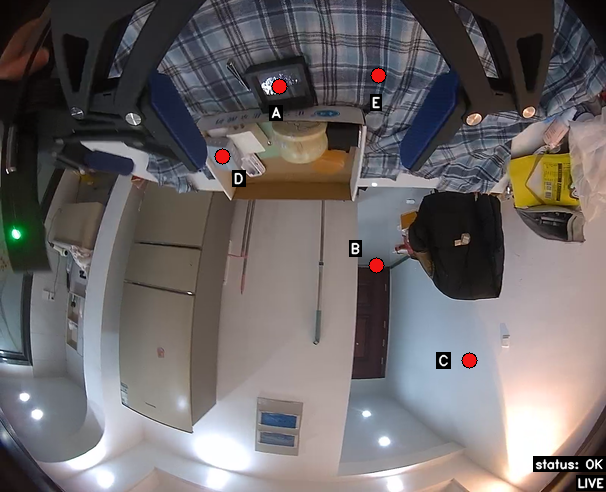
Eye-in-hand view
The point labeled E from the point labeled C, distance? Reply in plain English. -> Taking depth into account, the point labeled E and the point labeled C are 2466 millimeters apart.
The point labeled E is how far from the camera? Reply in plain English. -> The distance from the camera to the point labeled E is 218 millimeters.
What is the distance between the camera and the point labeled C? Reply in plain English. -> The distance from the camera to the point labeled C comes out to 1575 millimeters.
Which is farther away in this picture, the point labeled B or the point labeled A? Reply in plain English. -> Of the point labeled B and the point labeled A, the more distant from the viewpoint is the point labeled B.
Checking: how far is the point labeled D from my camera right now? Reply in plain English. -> In this image, the depth of the point labeled D is roughly 327 millimeters.
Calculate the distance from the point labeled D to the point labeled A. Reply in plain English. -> The segment joining the point labeled D and the point labeled A has a length of 138 millimeters.
